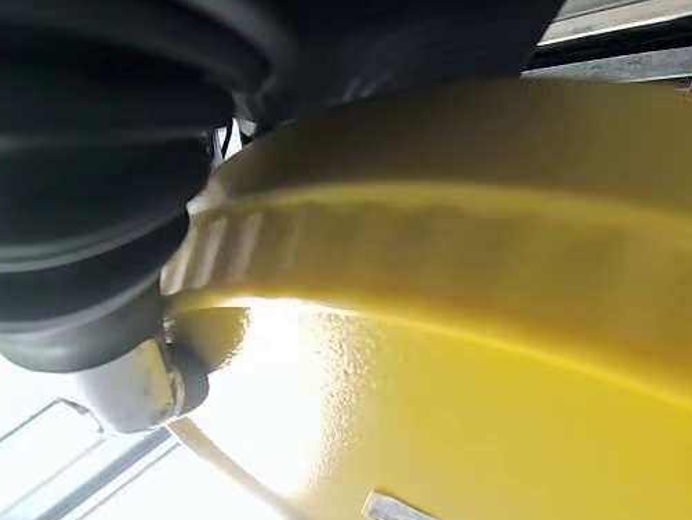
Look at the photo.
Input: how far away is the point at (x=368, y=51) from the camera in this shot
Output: approximately 7.0 cm
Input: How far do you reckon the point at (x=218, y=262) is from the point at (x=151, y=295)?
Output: approximately 1.2 cm
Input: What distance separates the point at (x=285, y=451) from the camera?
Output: approximately 13.7 cm
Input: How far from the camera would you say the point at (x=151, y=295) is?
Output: approximately 6.9 cm
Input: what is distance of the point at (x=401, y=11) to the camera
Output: approximately 6.5 cm
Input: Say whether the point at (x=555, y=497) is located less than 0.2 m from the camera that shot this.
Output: yep
